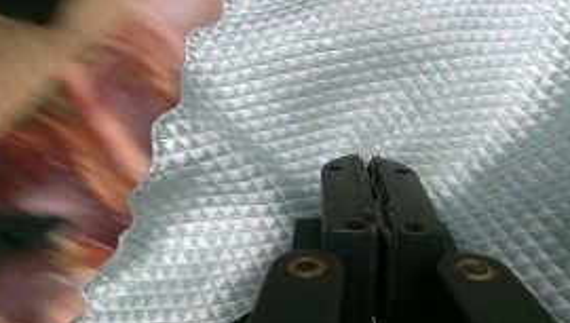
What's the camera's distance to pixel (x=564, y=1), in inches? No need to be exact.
Somewhere near 4 inches.
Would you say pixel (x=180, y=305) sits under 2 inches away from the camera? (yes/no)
No
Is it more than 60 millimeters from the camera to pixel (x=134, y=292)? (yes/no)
Yes
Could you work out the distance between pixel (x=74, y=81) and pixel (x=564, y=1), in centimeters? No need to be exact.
13 centimeters
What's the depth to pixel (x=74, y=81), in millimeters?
Roughly 131 millimeters from the viewpoint.
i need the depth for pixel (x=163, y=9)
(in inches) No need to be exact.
Depth: 5 inches.
